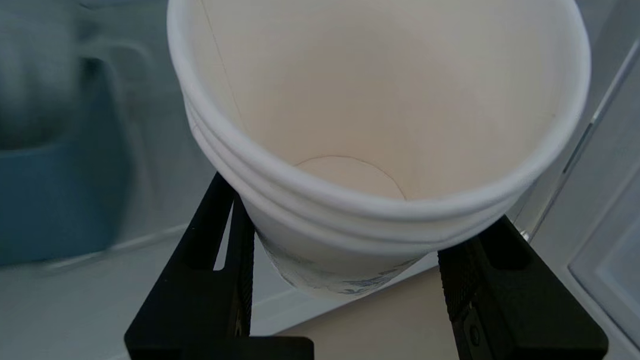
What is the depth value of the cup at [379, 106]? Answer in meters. Relative to the camera, the cup at [379, 106] sits at a depth of 0.148m.
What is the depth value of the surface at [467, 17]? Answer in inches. From the viewpoint of this photo, the surface at [467, 17] is 4.3in away.
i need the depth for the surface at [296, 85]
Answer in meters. The camera sees the surface at [296, 85] at a depth of 0.139m.
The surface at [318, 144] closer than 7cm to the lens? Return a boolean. False
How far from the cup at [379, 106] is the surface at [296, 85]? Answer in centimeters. The Euclidean distance from the surface at [296, 85] to the cup at [379, 106] measures 3.3cm.
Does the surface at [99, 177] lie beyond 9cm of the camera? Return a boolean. True
